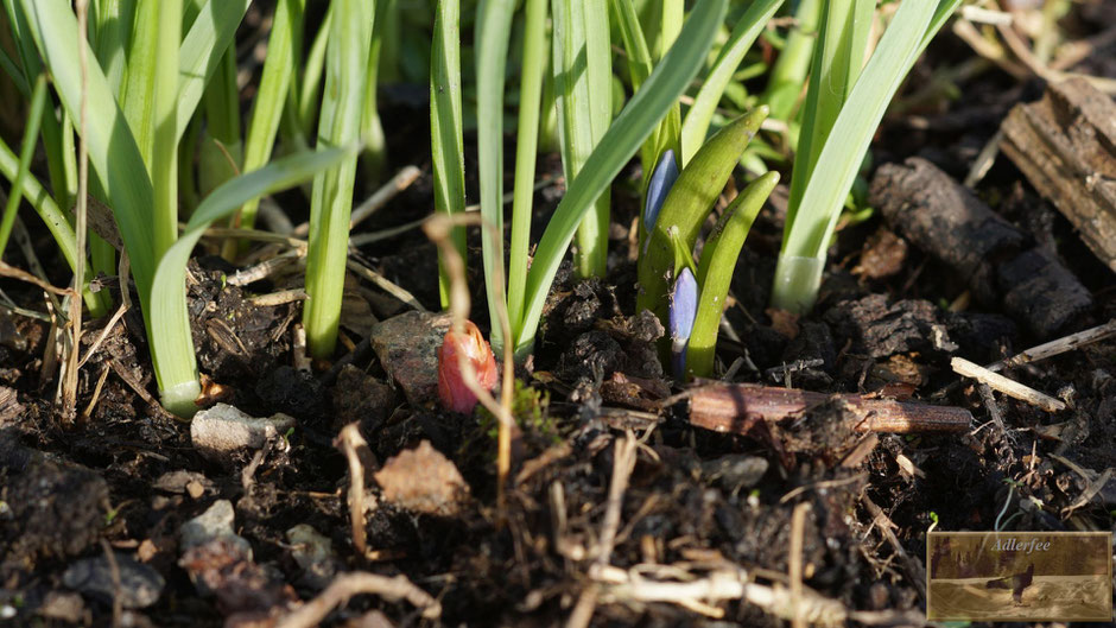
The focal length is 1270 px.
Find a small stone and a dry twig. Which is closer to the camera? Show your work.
Small stone: pixel (234, 431), depth ≈ 20.4 cm
Dry twig: pixel (458, 324), depth ≈ 16.4 cm
Compare the depths: 16.4 < 20.4
Closer to the camera: dry twig
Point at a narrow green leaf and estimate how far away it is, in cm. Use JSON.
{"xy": [179, 253], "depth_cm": 18.4}
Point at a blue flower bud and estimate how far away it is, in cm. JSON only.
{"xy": [682, 317], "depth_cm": 21.3}
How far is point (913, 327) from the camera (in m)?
0.235
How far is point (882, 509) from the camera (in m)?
0.207
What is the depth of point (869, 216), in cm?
27.5
